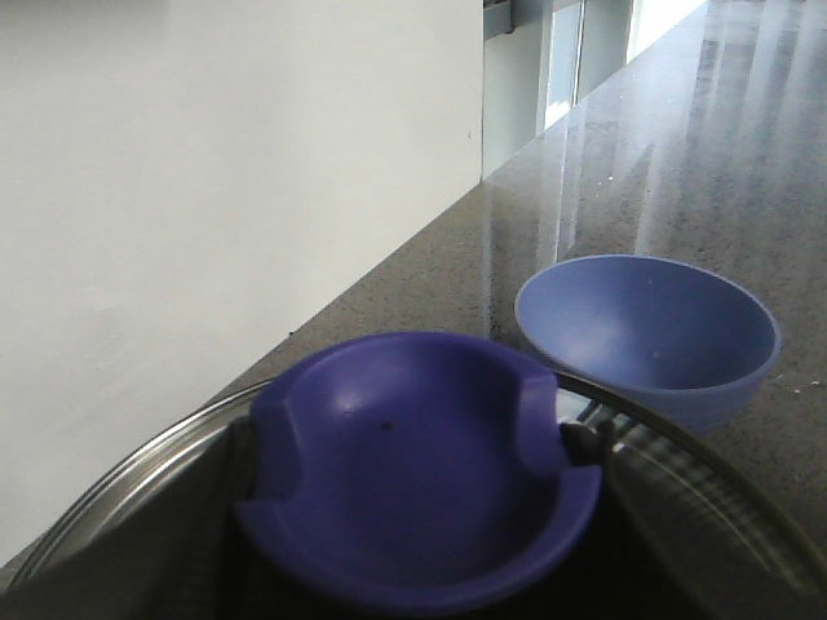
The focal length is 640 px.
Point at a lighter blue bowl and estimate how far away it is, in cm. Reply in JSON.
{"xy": [659, 330], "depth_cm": 44.2}
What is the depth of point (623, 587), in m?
0.088
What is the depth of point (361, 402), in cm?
12.8
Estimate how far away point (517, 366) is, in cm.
12.7
